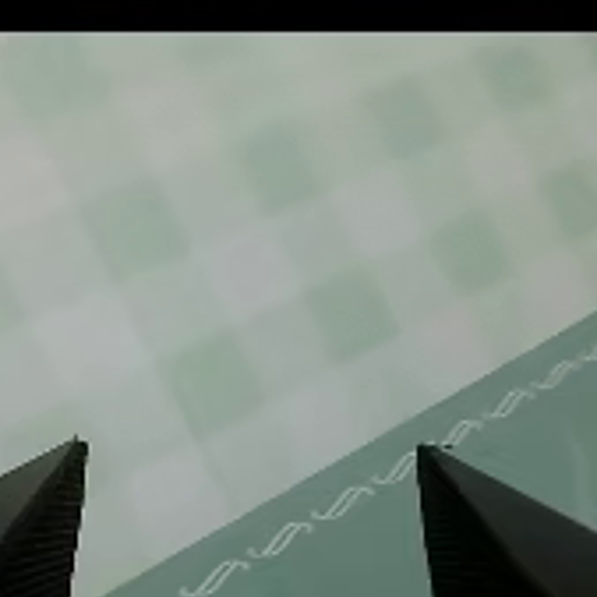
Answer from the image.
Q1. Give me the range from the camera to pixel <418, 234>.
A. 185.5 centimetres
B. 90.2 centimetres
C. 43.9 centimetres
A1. C

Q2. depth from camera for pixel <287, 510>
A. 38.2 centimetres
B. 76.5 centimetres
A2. A

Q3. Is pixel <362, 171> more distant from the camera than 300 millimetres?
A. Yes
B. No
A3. A

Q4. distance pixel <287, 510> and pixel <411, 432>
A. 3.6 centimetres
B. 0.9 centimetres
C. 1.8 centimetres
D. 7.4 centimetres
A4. D

